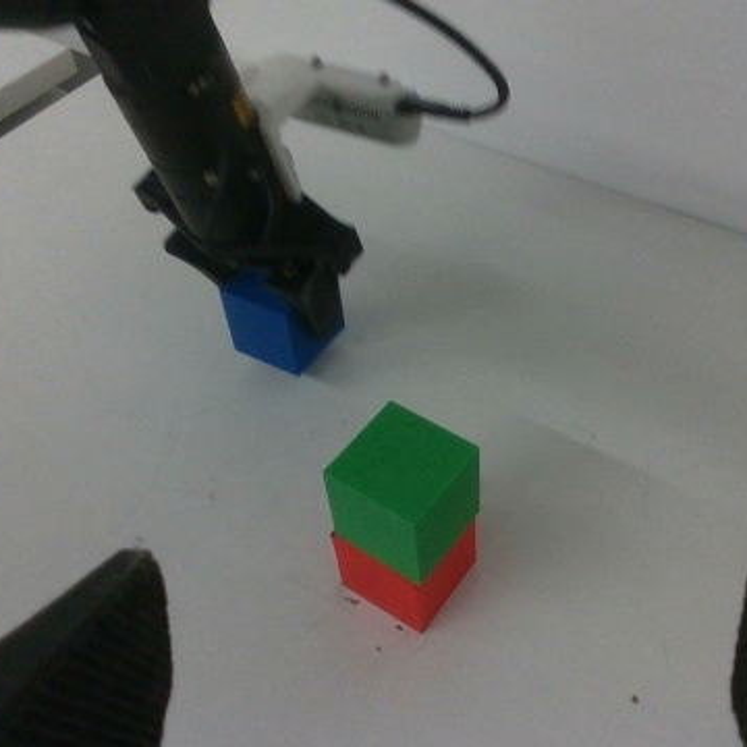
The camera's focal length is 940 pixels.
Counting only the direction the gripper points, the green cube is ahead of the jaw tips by 262 millimeters.
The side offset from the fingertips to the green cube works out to 7 millimeters to the left.
